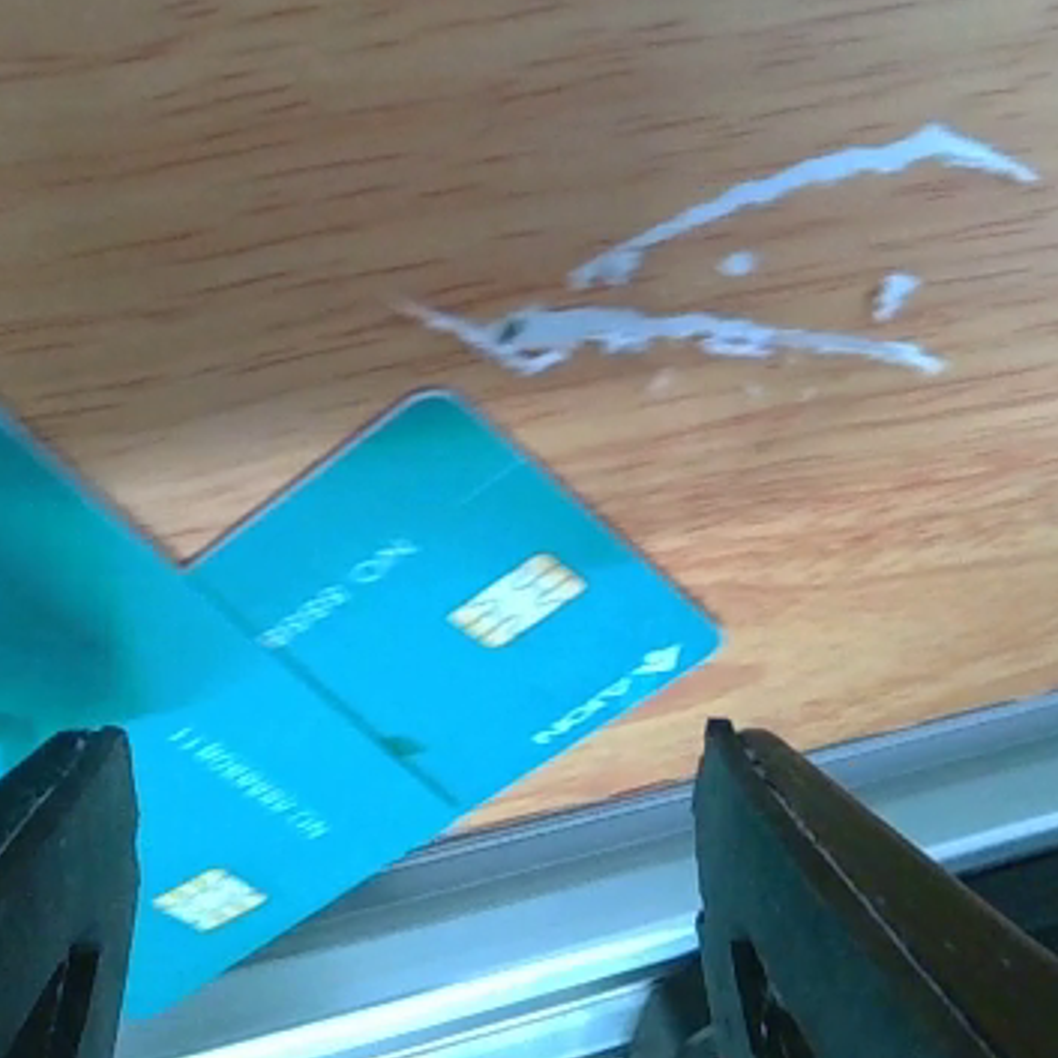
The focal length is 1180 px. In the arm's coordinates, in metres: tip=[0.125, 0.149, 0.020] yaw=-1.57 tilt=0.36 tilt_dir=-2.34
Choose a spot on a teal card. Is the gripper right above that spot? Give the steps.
Teal card: at (433, 579)
Going straight down, the gripper lands at: (371, 638)
Offset right in the image ~ 0.006 m
Offset up in the image ~ 0.007 m
Image right, in the arm's axes = (cos(yaw), sin(yaw)) = (cos(-1.57), sin(-1.57)) = (0.001, -1.000)
Image up, in the arm's axes = (-sin(yaw), cos(yaw)) = (1.000, 0.001)
Move = offset right * image right + offset up * image up = 0.006 * (0.001, -1.000) + 0.007 * (1.000, 0.001) = (0.007, -0.006) m
Target = tip + move = (0.125, 0.149) + (0.007, -0.006) = (0.132, 0.143) m
Distance to move = sqrt(0.007**2 + (-0.006)**2) = 0.009 m
Lined up (within 0.02 m)? 0.009 < 0.02, so yes
